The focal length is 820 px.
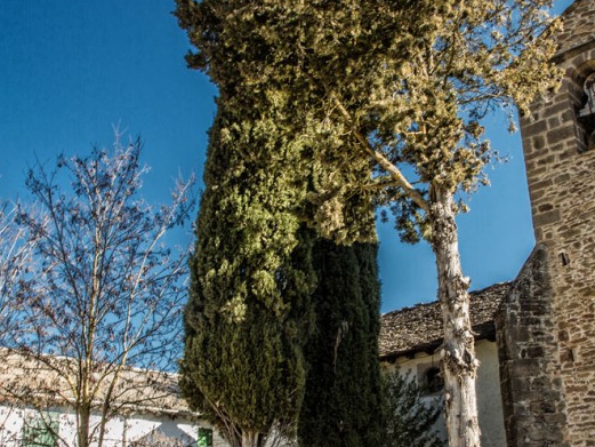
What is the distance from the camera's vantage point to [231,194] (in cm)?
1349

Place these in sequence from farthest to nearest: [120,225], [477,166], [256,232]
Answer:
[120,225]
[256,232]
[477,166]

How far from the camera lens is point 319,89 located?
1162 centimetres

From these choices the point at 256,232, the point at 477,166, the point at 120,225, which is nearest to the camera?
the point at 477,166

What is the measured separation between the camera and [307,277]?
13617mm

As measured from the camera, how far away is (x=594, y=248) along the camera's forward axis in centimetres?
1345

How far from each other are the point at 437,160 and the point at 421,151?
0.83 ft

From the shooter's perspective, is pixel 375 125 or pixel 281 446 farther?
pixel 281 446

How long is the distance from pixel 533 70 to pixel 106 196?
834cm

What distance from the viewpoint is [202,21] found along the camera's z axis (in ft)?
42.2

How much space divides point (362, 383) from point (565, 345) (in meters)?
3.55

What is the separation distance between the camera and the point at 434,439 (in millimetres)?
15600

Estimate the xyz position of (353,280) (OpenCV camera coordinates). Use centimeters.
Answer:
(104, 105, 1515)

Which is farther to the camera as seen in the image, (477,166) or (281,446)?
(281,446)

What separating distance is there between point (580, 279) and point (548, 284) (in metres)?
0.54

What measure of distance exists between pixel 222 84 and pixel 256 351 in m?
4.28

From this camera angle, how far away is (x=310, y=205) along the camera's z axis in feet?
46.3

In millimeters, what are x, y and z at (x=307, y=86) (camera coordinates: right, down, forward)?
(147, -1931, 11526)

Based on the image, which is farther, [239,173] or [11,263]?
[11,263]

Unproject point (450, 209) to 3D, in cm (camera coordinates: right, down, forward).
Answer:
(210, -19, 1118)

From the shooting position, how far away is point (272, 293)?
514 inches

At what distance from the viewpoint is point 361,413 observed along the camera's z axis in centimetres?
1428

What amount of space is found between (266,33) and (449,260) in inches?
155
